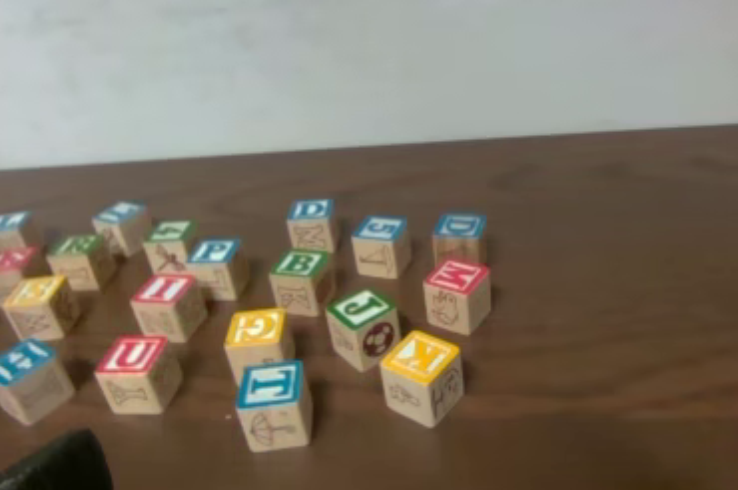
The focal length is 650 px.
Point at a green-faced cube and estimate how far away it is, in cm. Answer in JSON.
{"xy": [364, 317], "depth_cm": 35.2}
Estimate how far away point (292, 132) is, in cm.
63.4
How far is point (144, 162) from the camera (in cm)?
65.7
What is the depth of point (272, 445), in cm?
31.6
